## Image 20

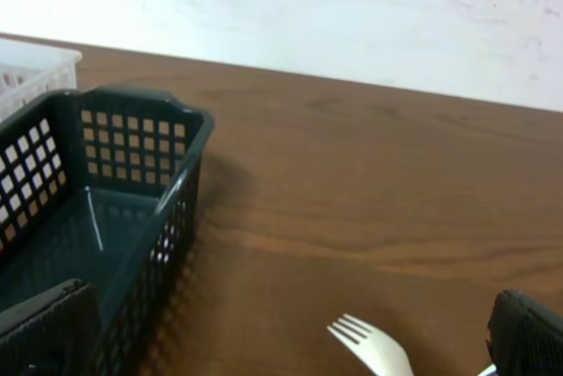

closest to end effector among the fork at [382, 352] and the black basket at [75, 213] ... the fork
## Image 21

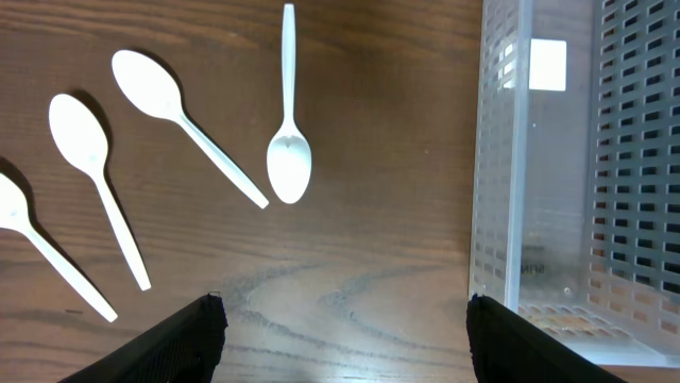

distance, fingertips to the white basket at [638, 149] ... 29 centimetres
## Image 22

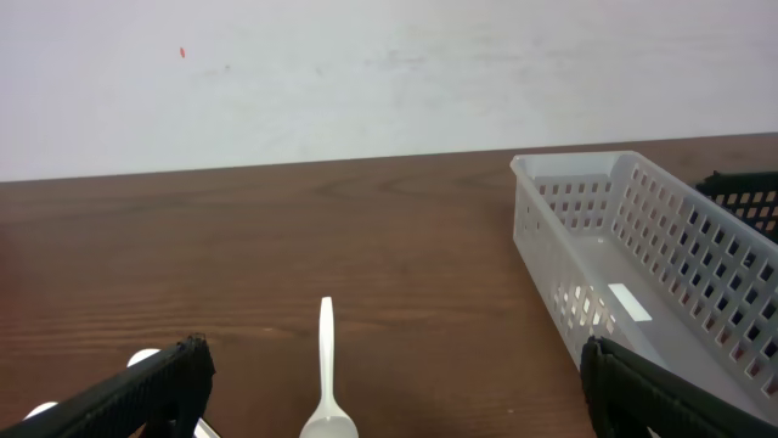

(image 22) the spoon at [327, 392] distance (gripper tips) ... 20 centimetres
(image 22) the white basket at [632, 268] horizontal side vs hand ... right
